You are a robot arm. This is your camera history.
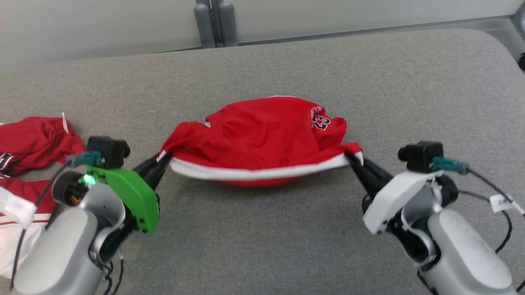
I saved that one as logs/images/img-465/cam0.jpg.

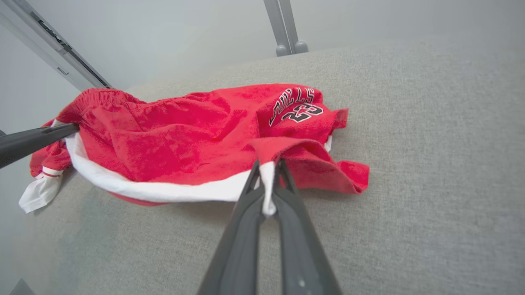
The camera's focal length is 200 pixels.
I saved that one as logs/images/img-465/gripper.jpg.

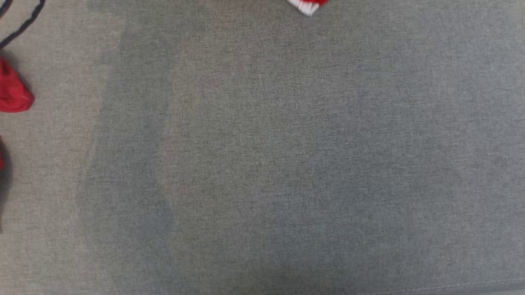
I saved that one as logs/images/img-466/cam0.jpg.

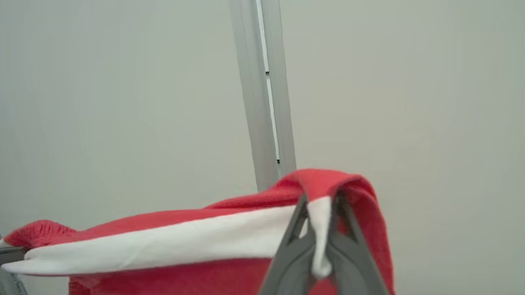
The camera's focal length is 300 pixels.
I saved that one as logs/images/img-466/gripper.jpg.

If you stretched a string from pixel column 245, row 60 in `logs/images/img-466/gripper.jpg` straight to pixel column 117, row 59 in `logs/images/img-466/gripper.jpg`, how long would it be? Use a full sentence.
The Euclidean distance from pixel column 245, row 60 in `logs/images/img-466/gripper.jpg` to pixel column 117, row 59 in `logs/images/img-466/gripper.jpg` measures 27.3 centimeters.
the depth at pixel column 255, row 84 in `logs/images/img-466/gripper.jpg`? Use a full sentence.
The camera sees pixel column 255, row 84 in `logs/images/img-466/gripper.jpg` at a depth of 50.1 centimeters.
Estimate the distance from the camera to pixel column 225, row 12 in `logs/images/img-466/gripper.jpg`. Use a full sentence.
The camera sees pixel column 225, row 12 in `logs/images/img-466/gripper.jpg` at a depth of 49.8 centimeters.
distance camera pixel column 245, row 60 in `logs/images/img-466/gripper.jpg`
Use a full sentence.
Pixel column 245, row 60 in `logs/images/img-466/gripper.jpg` has a depth from the camera of 49.9 centimeters.
